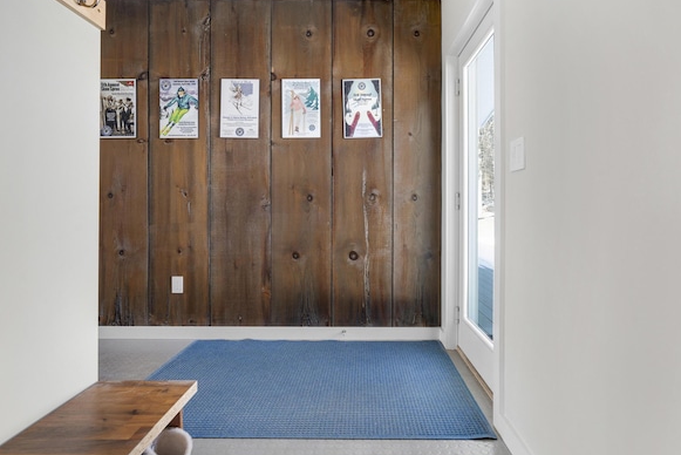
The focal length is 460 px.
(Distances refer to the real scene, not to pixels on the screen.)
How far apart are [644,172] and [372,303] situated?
2.32 metres

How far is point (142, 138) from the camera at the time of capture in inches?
122

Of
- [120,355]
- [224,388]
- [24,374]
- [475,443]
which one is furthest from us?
[120,355]

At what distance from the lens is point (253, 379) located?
234 centimetres

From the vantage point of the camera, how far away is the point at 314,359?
8.71 feet

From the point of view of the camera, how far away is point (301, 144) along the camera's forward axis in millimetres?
3056

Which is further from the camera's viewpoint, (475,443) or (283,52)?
(283,52)

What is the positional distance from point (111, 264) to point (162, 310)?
46 centimetres

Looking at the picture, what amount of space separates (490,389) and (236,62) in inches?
97.9

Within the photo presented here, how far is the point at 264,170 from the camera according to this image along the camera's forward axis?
307 centimetres

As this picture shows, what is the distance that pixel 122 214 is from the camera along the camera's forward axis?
10.2 feet

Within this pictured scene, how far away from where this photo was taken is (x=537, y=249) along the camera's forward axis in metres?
1.40

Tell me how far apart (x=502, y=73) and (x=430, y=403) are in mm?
1395

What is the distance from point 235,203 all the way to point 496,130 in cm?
187

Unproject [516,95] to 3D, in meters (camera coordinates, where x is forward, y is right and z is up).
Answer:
(1.56, 0.60, 0.45)

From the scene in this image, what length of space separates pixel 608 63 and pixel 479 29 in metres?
1.52

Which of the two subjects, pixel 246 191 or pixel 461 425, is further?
pixel 246 191

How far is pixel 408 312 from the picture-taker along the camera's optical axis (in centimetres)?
308

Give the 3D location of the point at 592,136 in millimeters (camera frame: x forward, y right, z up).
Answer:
(1071, 591, 213)

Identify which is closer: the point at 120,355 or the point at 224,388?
the point at 224,388

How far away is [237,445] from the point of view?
5.59 feet

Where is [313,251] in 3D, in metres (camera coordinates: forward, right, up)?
(3.08, -0.18, -0.16)

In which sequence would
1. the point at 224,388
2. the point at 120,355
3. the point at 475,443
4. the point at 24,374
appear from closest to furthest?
the point at 24,374
the point at 475,443
the point at 224,388
the point at 120,355
